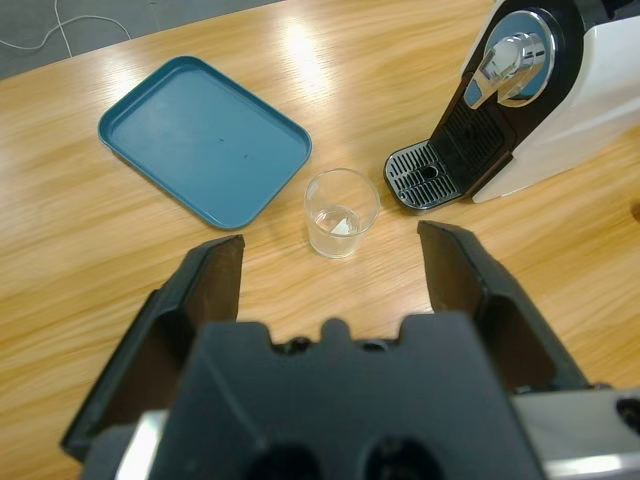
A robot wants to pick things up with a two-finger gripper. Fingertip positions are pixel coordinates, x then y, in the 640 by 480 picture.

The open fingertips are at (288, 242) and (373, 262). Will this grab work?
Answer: No

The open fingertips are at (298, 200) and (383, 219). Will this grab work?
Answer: Yes

